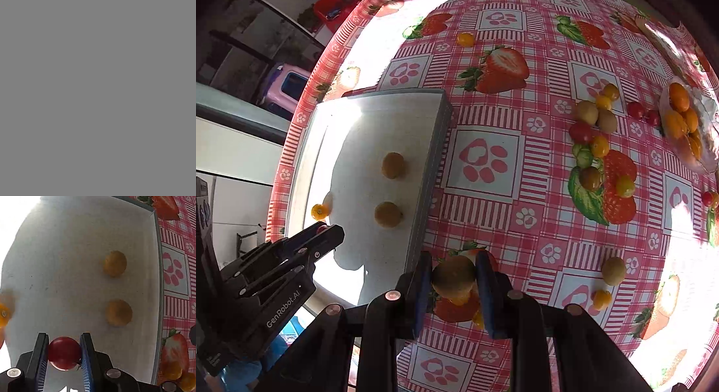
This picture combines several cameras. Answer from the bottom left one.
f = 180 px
(1) Based on this photo, what's the distance between the spot at (193, 352) and the spot at (94, 224) in m? Leave out the unit.
Solution: 0.211
(2) Estimate the camera's range to the spot at (13, 352). In m, please. Leave out the unit.
Solution: 0.149
(3) I'm checking: the spot at (193, 352) further than 0.15 m from the camera?
Solution: Yes.
(4) Compute the depth of the white tray @ (62, 231) in camera coordinates. In m, please. Leave out the unit.
Solution: 0.191
(5) Which one is closer to the lens, the spot at (14, 301) or the spot at (94, 224), in this image?
Solution: spot at (14, 301)
(6) I'd like to know how much farther the spot at (148, 320) is than the spot at (25, 303) from where the camera is. In m, please. Leave out the unit.
Solution: 0.026
(7) In this picture, how far from the camera is the spot at (161, 325) in m? Leave out the unit.
Solution: 0.171
